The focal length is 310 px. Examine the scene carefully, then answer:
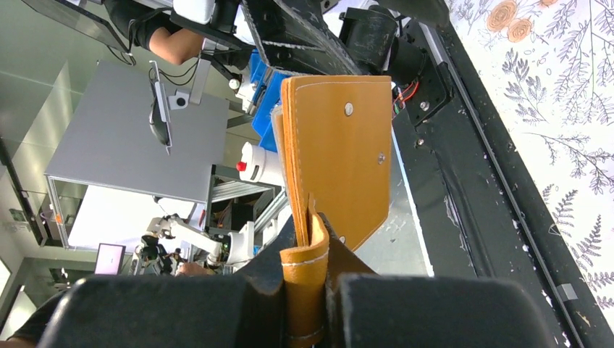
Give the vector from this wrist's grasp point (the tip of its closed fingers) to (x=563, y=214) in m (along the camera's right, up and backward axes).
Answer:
(0.240, -0.017, -0.143)

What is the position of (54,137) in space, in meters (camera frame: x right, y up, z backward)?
(-2.699, 0.425, -3.273)

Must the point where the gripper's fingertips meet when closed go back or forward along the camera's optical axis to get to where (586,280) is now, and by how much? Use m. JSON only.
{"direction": "forward", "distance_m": 0.119}

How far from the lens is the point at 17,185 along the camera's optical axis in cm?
366.2

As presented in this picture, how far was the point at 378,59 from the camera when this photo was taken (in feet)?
1.44

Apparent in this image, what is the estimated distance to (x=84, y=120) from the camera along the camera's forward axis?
6.879 ft

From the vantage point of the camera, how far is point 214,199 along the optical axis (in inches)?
98.22

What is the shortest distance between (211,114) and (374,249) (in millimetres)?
2388

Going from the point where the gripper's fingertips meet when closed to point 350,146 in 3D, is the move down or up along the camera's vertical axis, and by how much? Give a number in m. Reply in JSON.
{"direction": "up", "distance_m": 0.033}

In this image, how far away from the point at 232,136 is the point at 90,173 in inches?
51.51

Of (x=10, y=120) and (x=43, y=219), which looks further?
(x=43, y=219)

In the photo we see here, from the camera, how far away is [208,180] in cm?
235.3

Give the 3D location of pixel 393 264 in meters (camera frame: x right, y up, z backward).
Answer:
(0.126, -0.131, -0.471)

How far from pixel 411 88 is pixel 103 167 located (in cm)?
215.3

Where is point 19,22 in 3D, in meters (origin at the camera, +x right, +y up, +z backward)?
(-2.196, 1.170, -2.354)

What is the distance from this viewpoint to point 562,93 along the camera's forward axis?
12.36 inches

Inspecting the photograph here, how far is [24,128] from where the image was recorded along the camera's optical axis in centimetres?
312.3

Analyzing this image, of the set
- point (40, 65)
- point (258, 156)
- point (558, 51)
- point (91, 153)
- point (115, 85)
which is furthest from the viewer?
point (40, 65)

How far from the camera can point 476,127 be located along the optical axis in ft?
1.30

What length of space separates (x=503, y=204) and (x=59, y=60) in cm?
343.1

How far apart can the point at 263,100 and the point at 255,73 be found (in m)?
0.26

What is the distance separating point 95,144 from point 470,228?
2359 millimetres

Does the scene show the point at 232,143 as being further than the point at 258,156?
Yes

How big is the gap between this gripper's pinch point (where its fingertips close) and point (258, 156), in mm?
590

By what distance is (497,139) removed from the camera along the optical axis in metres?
0.37

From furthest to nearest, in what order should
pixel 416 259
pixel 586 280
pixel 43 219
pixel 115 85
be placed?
pixel 43 219 → pixel 115 85 → pixel 416 259 → pixel 586 280

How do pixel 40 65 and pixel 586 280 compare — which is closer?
pixel 586 280
